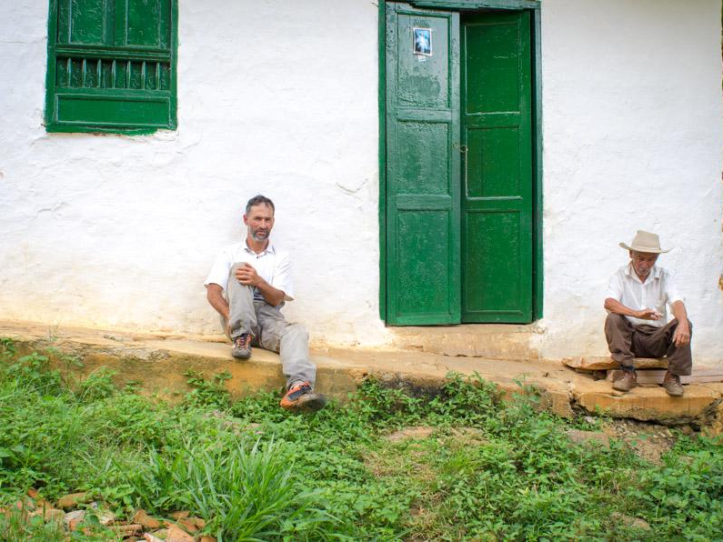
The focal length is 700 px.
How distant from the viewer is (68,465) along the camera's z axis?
10.4 ft

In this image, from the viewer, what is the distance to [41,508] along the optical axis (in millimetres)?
2871

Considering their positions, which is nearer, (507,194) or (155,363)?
(155,363)

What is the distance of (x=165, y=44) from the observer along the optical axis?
16.4ft

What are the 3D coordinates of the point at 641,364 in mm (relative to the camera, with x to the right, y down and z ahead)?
(1901, 633, 4766)

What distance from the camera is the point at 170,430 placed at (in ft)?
11.7

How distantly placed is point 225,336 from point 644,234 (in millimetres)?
3033

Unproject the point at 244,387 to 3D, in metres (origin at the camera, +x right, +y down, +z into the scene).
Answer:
(-0.74, 0.73, 4.36)

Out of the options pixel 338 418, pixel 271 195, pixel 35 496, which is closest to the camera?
pixel 35 496

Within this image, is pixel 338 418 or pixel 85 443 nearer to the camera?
pixel 85 443

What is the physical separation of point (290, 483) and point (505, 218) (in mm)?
3081

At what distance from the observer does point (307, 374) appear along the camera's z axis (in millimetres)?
4167

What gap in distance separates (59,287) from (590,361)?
3.79 meters

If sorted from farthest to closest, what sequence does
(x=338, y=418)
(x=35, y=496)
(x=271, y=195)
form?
1. (x=271, y=195)
2. (x=338, y=418)
3. (x=35, y=496)

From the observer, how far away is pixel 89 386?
4.08 m

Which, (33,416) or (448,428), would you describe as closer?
(33,416)

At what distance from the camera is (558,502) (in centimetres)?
346

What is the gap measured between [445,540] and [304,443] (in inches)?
36.7

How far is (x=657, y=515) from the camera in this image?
3.52 m

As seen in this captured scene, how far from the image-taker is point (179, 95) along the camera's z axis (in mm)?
5007

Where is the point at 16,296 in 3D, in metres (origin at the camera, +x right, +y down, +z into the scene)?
(-2.42, 0.18, 4.86)

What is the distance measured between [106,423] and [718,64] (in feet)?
16.9

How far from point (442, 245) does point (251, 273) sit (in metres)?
1.64
